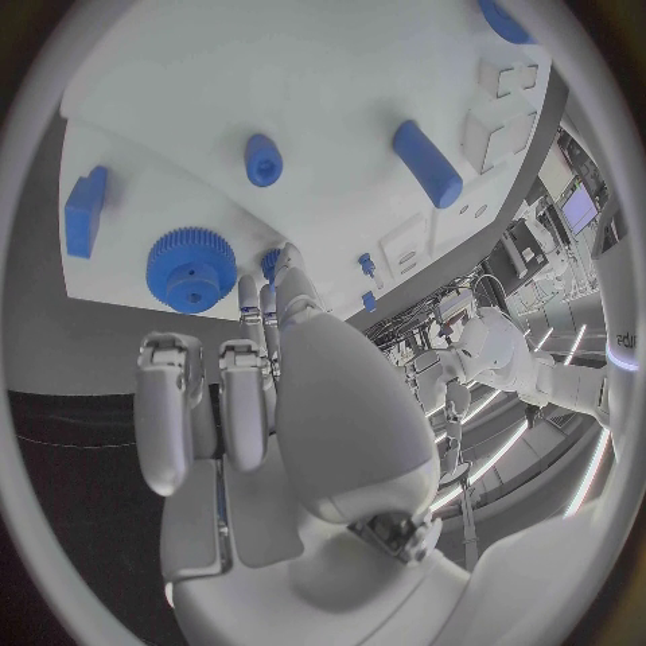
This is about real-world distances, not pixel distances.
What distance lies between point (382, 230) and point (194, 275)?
0.16m

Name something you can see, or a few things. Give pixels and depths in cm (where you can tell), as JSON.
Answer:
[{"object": "blue gear", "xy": [190, 269], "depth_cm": 9.0}, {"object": "round blue peg", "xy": [263, 160], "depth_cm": 5.0}, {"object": "small blue block", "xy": [86, 210]}]

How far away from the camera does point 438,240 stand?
197 mm

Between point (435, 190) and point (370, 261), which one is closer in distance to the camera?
point (435, 190)

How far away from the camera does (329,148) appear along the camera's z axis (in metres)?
0.07

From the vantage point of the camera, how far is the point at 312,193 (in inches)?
3.66

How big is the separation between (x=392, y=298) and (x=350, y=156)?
13.72 inches

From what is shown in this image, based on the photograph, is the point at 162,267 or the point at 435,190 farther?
the point at 162,267

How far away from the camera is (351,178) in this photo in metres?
0.09

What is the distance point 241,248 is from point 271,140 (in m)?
0.07

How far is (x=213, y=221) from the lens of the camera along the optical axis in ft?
0.29

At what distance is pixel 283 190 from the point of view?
83mm

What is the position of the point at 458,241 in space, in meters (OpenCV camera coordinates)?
(0.235, -0.109, 0.237)

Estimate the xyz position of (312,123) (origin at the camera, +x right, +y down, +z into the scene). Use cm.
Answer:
(-0.2, -6.4, 5.6)

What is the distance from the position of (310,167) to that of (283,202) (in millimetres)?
23

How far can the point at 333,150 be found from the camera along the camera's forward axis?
0.227 feet

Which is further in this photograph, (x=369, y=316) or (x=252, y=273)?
(x=369, y=316)

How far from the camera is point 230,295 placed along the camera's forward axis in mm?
150
